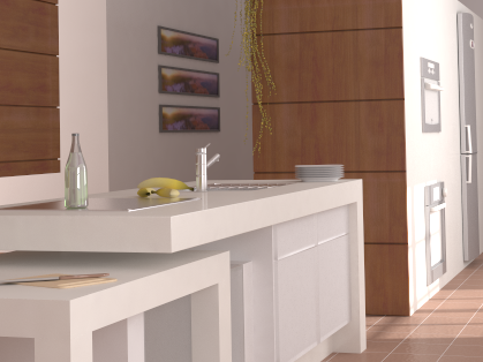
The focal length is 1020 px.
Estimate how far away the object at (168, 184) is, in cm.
372.6
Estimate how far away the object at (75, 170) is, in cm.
316.2
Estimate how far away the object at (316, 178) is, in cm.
472.8
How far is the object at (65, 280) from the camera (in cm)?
266.4
